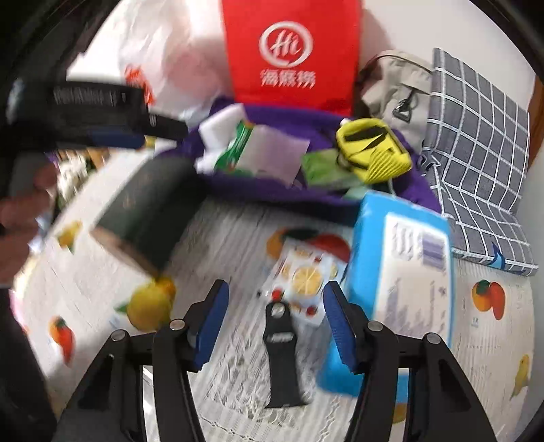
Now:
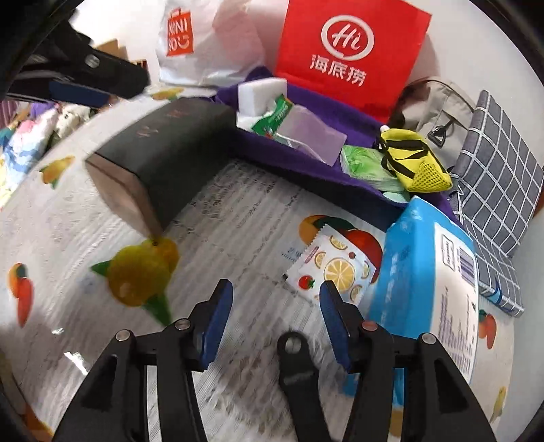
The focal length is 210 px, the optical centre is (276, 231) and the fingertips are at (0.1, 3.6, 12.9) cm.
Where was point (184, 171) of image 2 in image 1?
[163, 224]
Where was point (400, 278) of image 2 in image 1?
[350, 277]
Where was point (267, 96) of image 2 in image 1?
[227, 127]
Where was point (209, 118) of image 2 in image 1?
[171, 176]
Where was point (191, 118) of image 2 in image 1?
[158, 181]
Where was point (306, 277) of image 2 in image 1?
[278, 287]
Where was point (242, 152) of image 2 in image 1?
[210, 190]
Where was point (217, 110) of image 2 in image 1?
[176, 166]
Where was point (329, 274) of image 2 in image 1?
[297, 281]
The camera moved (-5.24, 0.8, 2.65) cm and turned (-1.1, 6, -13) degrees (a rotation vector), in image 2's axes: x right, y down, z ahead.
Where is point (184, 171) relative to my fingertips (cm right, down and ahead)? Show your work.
In image 1: (163, 224)
Lens distortion: too large to triangulate
Depth ≈ 13.9 cm
Right of the camera ≈ -6.8 cm
Down from the camera ≈ -4.4 cm
From the fingertips = (right, down, depth) - fingertips = (-6.8, -4.4, 13.9) - (0.1, 3.6, 12.9) = (-6.9, -8.0, 1.0) cm
Between the fingers? no
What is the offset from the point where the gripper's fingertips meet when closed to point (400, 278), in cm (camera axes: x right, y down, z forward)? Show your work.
In image 1: (350, 277)
Lens distortion: too large to triangulate
Depth ≈ 12.1 cm
Right of the camera ≈ 8.3 cm
Down from the camera ≈ 3.2 cm
From the fingertips = (right, down, depth) - fingertips = (8.3, 3.2, 12.1) - (0.1, 3.6, 12.9) = (8.2, -0.4, -0.8) cm
Between the fingers? no
